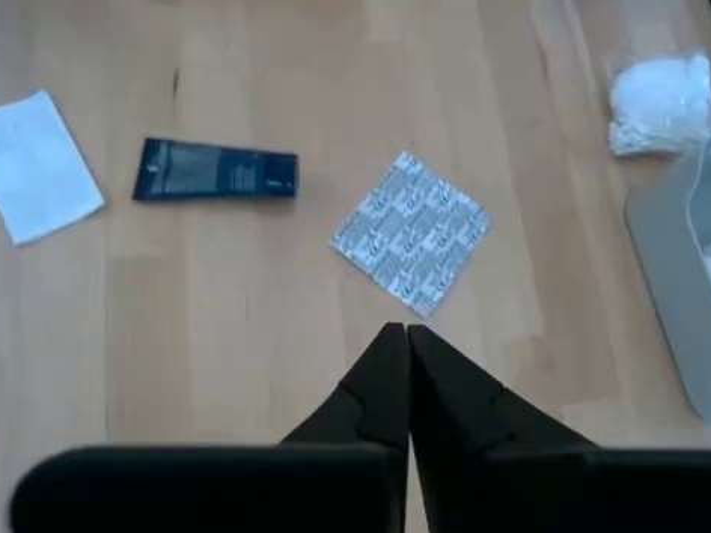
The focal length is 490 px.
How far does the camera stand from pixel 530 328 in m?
0.335

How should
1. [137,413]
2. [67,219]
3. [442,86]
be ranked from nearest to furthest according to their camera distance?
[137,413]
[67,219]
[442,86]

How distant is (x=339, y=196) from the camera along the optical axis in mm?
336

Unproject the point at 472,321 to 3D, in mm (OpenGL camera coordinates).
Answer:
(79, -37, -329)

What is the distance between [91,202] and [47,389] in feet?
0.371

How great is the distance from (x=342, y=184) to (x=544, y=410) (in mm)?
204

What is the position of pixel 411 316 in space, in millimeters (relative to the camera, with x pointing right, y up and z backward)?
(37, -33, -323)

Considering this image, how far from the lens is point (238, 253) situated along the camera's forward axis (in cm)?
31.4

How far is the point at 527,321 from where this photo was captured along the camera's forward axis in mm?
336

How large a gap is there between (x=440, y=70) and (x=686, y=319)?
25.2cm

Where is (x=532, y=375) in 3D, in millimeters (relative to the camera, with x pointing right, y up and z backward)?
(119, -73, -326)

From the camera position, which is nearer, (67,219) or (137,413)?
(137,413)

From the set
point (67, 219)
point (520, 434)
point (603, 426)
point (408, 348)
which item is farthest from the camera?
point (603, 426)

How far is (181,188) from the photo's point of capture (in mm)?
305

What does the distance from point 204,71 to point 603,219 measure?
1.025ft

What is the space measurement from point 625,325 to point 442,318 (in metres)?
0.139

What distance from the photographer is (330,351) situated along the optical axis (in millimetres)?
308

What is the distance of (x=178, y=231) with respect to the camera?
0.311 m

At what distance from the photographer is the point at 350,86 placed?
14.17 inches

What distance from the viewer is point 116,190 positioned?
0.311 meters

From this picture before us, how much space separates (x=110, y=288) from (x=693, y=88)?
0.439 meters

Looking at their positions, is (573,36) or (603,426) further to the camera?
(573,36)

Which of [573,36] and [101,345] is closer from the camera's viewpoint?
[101,345]
